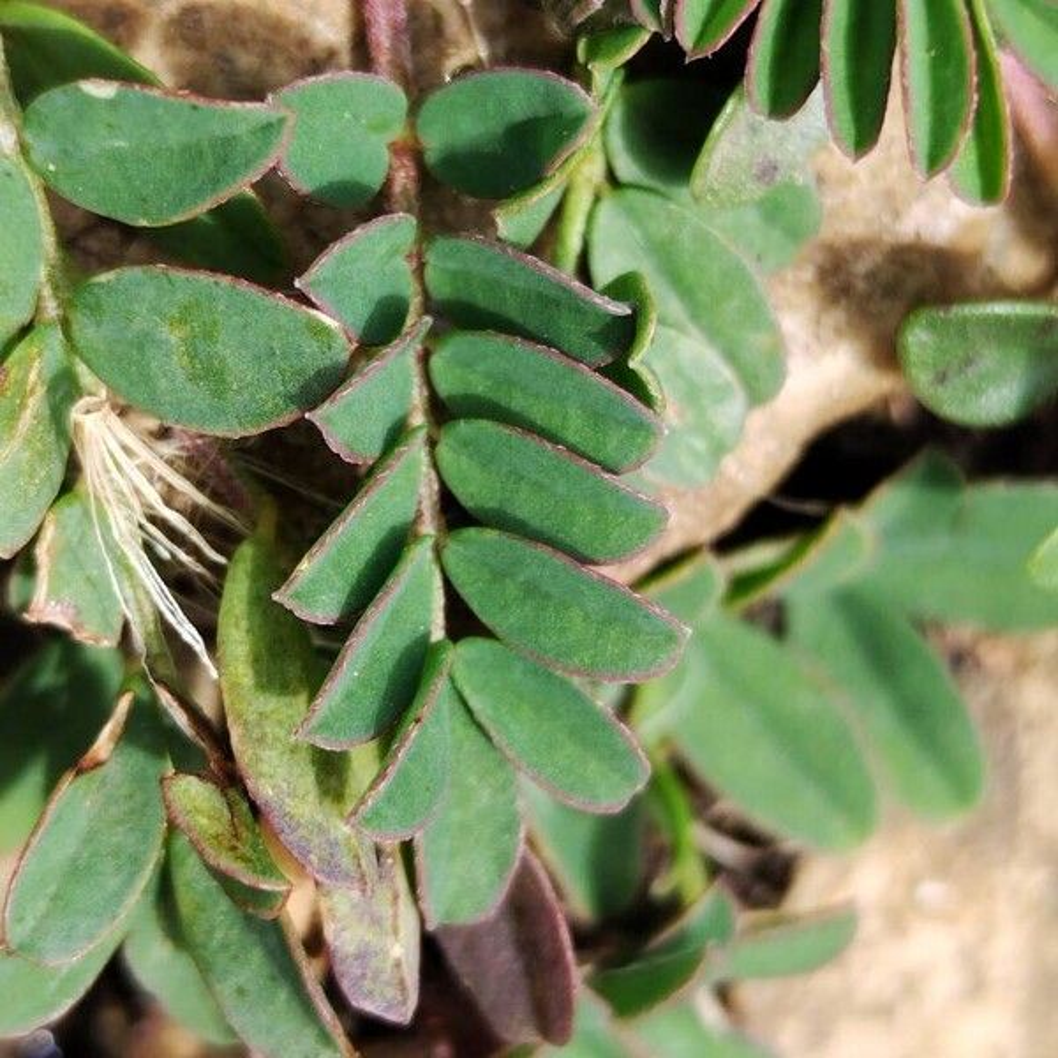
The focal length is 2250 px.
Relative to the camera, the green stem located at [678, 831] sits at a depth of 10.8 cm.
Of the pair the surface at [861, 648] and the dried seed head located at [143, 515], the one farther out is the surface at [861, 648].
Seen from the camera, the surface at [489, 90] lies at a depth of 8.2 cm.
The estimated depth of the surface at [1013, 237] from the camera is 9.9 cm.
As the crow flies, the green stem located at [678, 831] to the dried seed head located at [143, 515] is 3.5 cm.
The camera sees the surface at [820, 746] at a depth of 10.7 cm.
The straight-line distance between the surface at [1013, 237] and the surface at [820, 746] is 2.6 cm.
